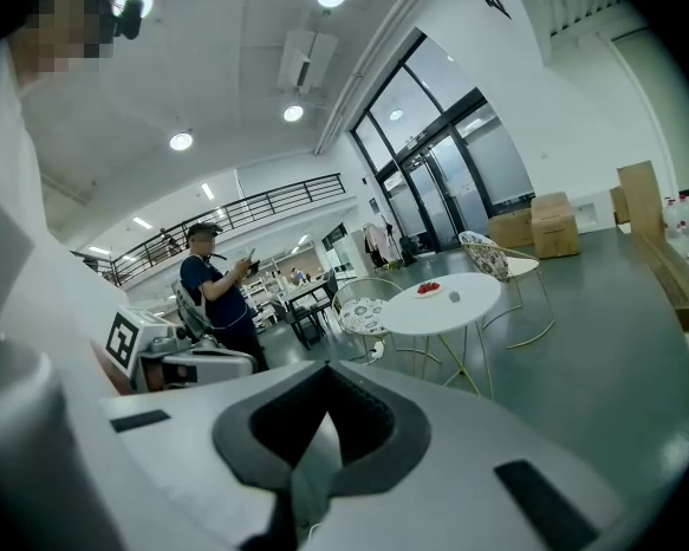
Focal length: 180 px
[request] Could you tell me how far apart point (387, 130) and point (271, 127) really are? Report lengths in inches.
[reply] 127.7 in or so.
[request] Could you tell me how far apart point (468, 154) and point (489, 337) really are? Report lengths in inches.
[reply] 141.0 in or so.
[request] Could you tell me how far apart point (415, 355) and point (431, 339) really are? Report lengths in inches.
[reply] 9.3 in or so.
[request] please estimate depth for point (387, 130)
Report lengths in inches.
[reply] 155.9 in from the camera.
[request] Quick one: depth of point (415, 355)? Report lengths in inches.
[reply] Maybe 52.5 in.
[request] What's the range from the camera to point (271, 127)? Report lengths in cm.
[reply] Somewhere near 400.3 cm.
